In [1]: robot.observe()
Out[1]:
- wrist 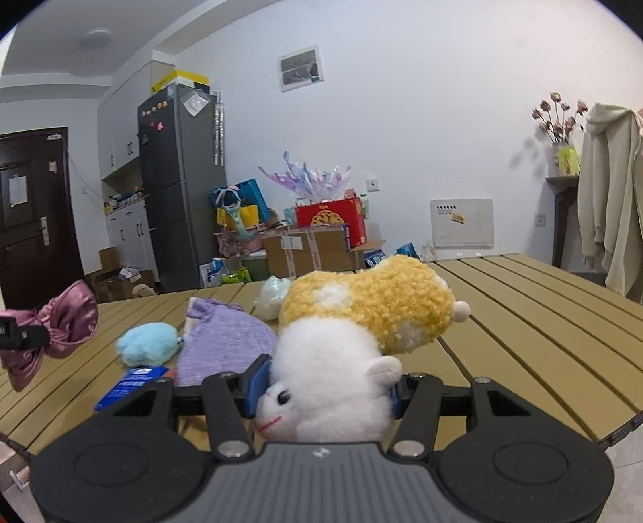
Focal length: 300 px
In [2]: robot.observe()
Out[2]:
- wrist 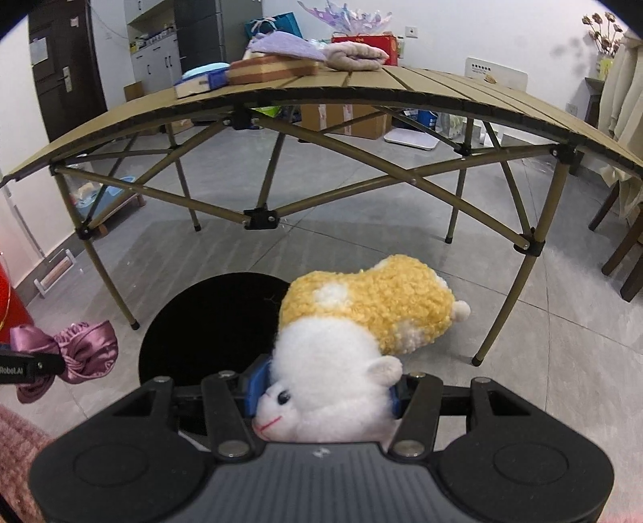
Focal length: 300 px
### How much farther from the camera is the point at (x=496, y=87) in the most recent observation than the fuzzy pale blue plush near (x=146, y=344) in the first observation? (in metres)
0.12 meters

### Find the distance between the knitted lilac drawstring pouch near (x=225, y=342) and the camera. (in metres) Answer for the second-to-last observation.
About 0.23 meters

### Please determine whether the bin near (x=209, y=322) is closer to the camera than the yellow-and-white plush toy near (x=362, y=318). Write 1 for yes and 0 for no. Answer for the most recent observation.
0

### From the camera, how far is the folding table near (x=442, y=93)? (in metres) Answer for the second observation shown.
About 0.21 meters

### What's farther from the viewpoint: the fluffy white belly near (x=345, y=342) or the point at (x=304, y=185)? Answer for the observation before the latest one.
The point at (x=304, y=185)

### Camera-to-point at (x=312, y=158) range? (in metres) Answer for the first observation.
About 2.08 meters

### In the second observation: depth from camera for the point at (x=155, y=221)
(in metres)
About 1.02 meters

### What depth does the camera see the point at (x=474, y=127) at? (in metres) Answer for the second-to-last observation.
About 1.60 meters

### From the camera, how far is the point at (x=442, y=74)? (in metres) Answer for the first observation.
About 1.54 meters

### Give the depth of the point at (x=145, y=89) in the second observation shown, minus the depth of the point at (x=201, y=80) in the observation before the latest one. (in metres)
0.32 meters

